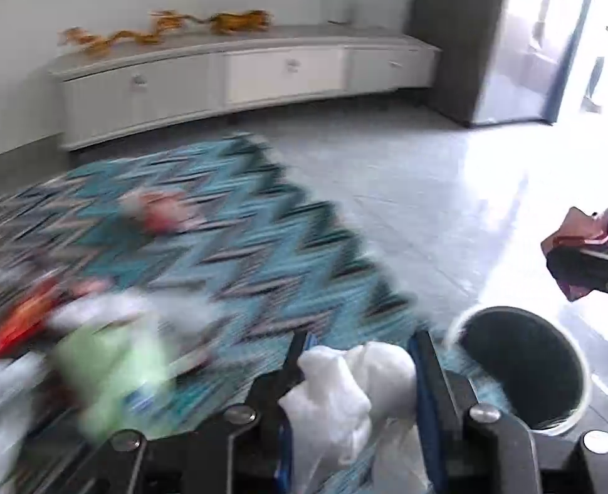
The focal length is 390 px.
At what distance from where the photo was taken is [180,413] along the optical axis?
0.686 feet

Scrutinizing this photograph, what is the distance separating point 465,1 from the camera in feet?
5.026

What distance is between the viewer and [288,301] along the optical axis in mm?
280

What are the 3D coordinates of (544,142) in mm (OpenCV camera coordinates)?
(1395, -622, 1885)

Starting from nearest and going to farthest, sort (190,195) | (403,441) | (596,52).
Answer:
(403,441) → (190,195) → (596,52)

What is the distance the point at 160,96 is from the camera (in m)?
1.261

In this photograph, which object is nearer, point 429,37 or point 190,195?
point 190,195

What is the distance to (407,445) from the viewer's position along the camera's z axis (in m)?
0.094

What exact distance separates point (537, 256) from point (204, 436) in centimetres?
127.2

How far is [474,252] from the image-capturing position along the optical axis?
107.7cm

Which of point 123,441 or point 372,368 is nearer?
point 123,441

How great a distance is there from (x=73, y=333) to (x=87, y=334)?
0.011 metres

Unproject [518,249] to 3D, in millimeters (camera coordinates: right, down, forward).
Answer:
(688, 9, 1105)

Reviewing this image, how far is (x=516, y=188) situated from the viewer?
1.408 meters

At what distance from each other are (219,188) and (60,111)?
114.0 centimetres

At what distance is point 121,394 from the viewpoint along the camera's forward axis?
0.168 m

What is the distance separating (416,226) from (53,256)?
3.395 feet
